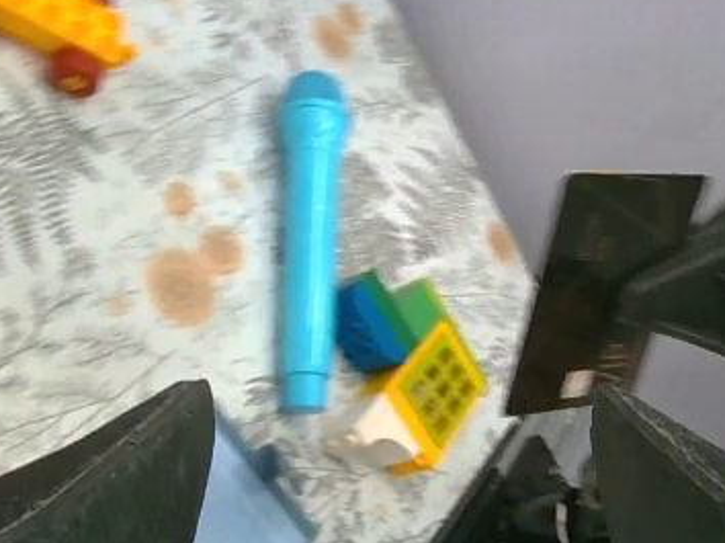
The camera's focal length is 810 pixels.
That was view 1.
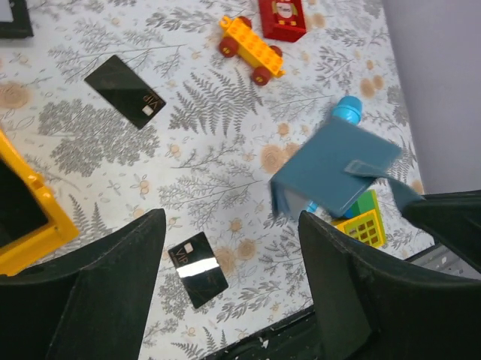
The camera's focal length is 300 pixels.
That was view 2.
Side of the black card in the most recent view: left.
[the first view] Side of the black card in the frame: right.
